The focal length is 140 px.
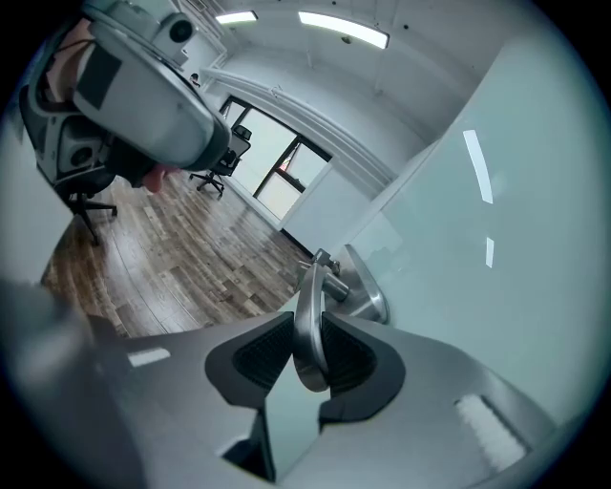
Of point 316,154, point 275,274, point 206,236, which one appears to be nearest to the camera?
point 206,236

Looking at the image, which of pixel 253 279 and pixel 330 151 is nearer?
pixel 253 279

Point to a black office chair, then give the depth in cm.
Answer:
[221,163], 210.2 cm

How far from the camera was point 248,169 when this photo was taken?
292.9 centimetres

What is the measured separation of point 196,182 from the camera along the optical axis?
77.93 inches

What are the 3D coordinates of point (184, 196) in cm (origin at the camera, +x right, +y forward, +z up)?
(-165.9, 154.8, 62.7)

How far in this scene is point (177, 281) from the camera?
33.46 inches

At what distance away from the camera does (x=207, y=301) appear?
3.080ft

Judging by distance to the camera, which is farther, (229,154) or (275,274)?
(229,154)

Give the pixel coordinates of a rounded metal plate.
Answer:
(368, 291)

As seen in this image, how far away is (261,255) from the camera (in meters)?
1.871

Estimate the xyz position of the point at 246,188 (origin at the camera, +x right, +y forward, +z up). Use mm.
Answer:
(-1391, 3032, 1234)

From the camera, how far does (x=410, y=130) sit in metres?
1.776

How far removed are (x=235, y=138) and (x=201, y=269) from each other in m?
2.279

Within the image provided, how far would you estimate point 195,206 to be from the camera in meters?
1.577

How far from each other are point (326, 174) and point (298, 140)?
988 millimetres

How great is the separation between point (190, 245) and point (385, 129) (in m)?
3.190

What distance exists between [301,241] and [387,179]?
6.113 ft

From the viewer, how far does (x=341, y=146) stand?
2146 mm
